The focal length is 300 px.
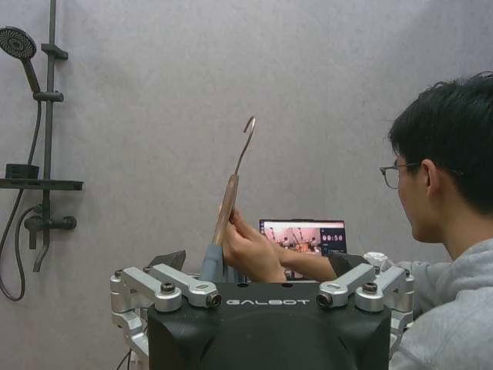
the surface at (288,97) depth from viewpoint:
4.5 feet
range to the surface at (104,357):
4.3 feet
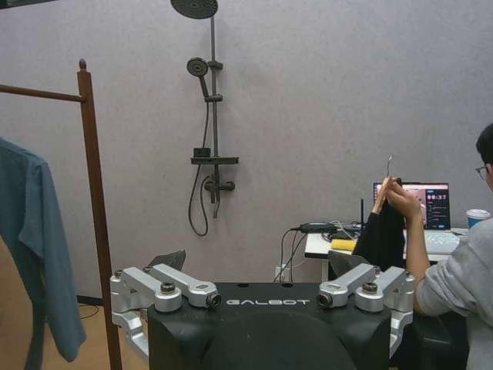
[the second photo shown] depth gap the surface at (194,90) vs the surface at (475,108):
1.2 feet
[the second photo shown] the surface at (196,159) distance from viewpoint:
5.9 feet
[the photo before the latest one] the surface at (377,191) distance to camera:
4.6 feet
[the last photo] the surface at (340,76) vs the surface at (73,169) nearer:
The surface at (340,76)
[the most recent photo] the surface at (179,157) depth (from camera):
6.5 feet
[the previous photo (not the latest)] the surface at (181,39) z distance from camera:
4.4 feet
